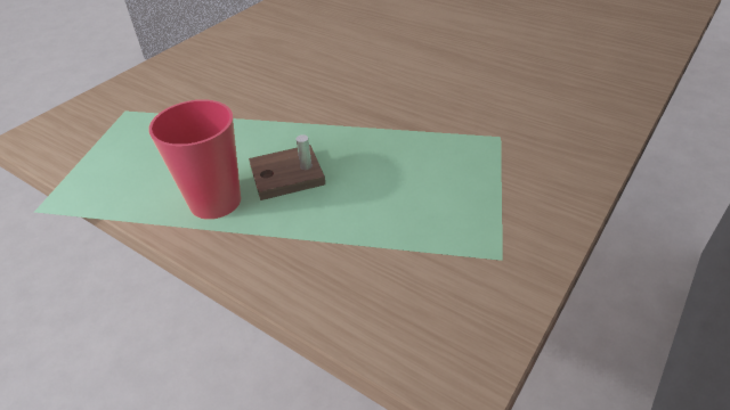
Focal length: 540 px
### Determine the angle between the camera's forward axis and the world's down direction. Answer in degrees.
47

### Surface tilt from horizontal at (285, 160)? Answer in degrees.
0

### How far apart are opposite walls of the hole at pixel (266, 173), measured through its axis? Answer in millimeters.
16

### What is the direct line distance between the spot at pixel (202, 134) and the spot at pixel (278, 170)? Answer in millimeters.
94

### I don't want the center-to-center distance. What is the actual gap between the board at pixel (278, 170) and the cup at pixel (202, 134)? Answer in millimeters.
18

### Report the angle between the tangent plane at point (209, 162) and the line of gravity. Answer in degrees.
7

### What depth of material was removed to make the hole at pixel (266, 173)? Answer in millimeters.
7

